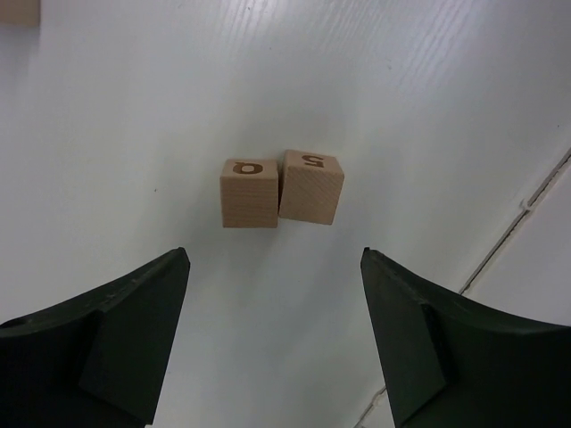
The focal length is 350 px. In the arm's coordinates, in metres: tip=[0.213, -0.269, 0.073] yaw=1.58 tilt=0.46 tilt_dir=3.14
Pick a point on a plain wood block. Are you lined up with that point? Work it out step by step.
Plain wood block: at (27, 18)
Where the gripper would land: (275, 219)
Gap right in the image ≈ -0.116 m
Gap up in the image ≈ 0.097 m
Image right, in the arm's axes = (cos(yaw), sin(yaw)) = (cos(1.58), sin(1.58)) = (-0.009, 1.000)
Image up, in the arm's axes = (-sin(yaw), cos(yaw)) = (-1.000, -0.009)
Move = gap right × image right + gap up × image up = -0.116 × (-0.009, 1.000) + 0.097 × (-1.000, -0.009) = (-0.096, -0.117) m
Target = tip + move = (0.213, -0.269) + (-0.096, -0.117) = (0.117, -0.386) m
Length of the move = √((-0.096)² + (-0.117)²) = 0.151 m
Lined up (within 0.02 m)? 0.151 ≥ 0.02, so no
